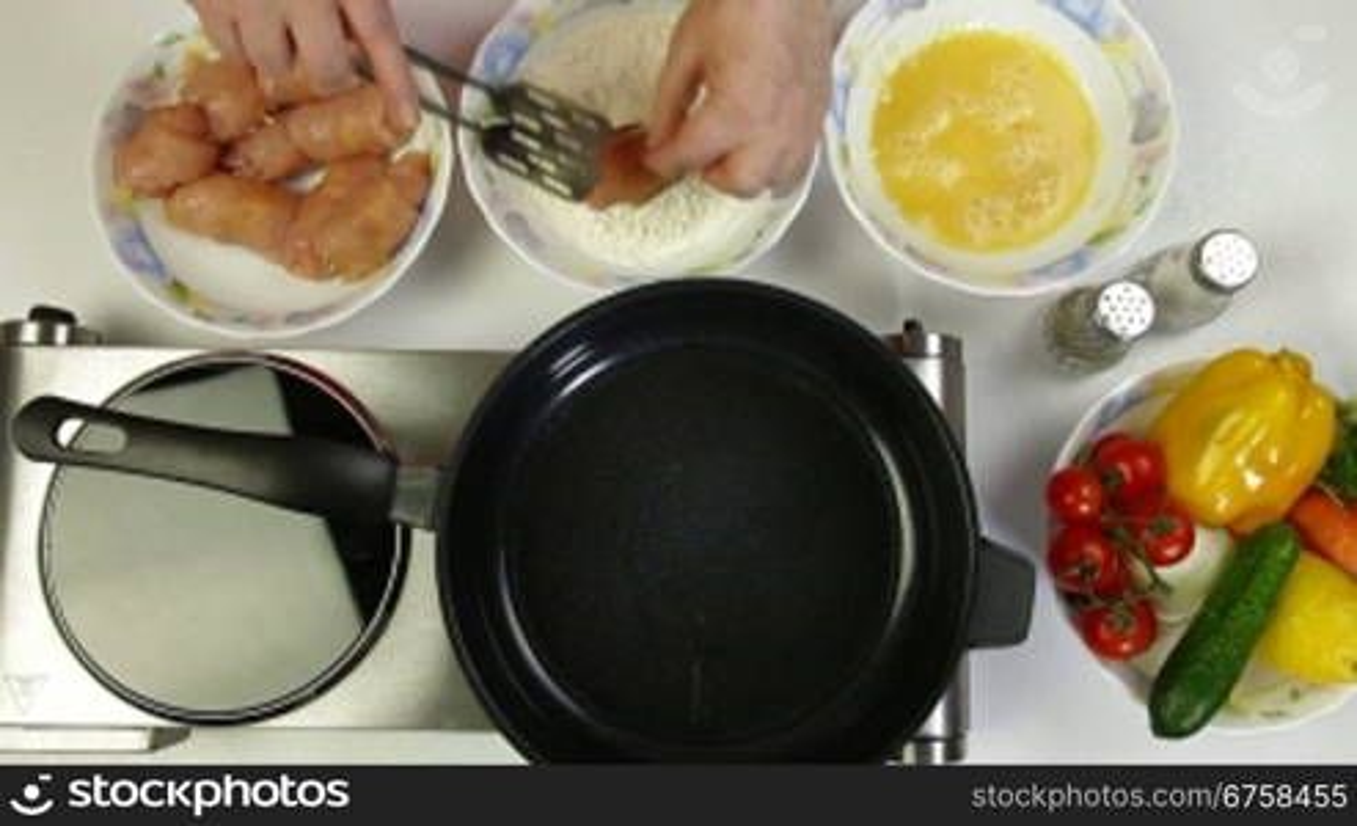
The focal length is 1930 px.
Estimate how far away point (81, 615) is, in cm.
98.0
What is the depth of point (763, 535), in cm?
95.6
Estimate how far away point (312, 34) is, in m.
0.999
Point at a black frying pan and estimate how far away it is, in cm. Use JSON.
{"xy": [667, 530], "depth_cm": 95.3}
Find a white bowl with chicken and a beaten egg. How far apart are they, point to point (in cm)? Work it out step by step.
White bowl with chicken: at (260, 194), depth ≈ 109.0 cm
Beaten egg: at (986, 141), depth ≈ 113.4 cm
Offset across the image ≈ 41.9 cm
Depth offset = 113.4 − 109.0 = 4.4 cm
Total distance = √(offset across the image² + depth offset²) = √(41.9² + 4.4²) = 42.1 cm
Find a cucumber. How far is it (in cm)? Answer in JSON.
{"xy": [1223, 634], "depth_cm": 102.5}
